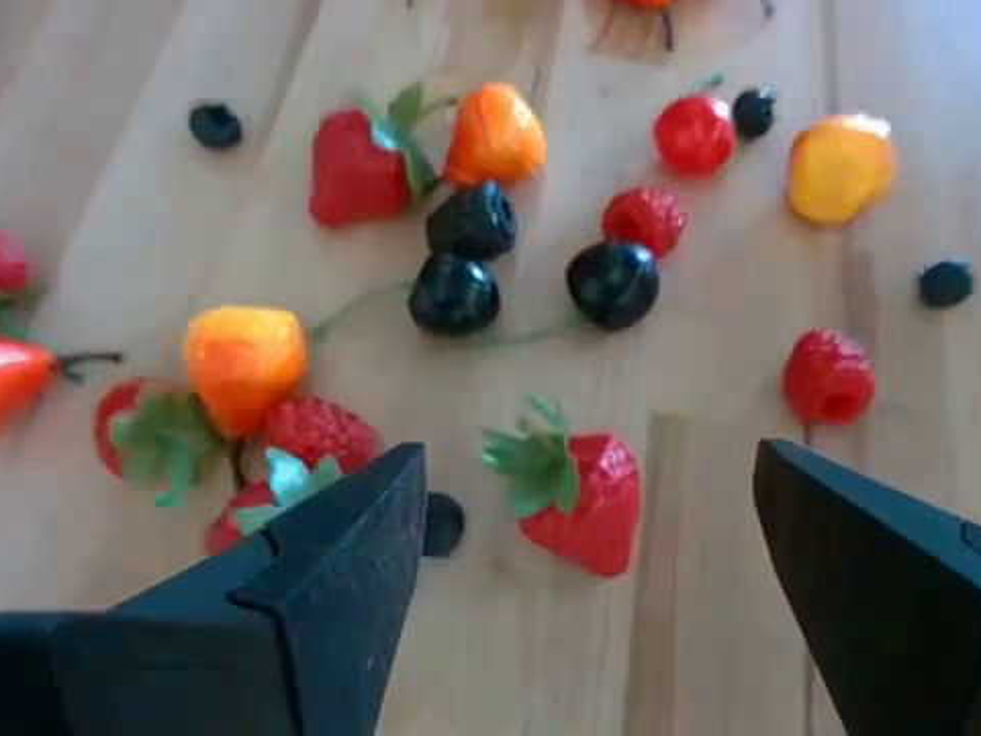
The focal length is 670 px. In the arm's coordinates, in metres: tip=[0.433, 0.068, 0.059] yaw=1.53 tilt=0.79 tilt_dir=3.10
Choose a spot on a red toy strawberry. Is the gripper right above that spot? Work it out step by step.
Red toy strawberry: pixel (569, 471)
Going straight down, the gripper lands at: (591, 532)
Offset right in the image ~ -0.005 m
Offset up in the image ~ 0.012 m
Image right, in the arm's axes = (cos(yaw), sin(yaw)) = (cos(1.53), sin(1.53)) = (0.041, 0.999)
Image up, in the arm's axes = (-sin(yaw), cos(yaw)) = (-0.999, 0.041)
Move = offset right * image right + offset up * image up = -0.005 * (0.041, 0.999) + 0.012 * (-0.999, 0.041) = (-0.012, -0.005) m
Target = tip + move = (0.433, 0.068) + (-0.012, -0.005) = (0.421, 0.063) m
Length of the move = sqrt((-0.012)**2 + (-0.005)**2) = 0.013 m
Lined up (within 0.02 m)? 0.013 < 0.02, so yes
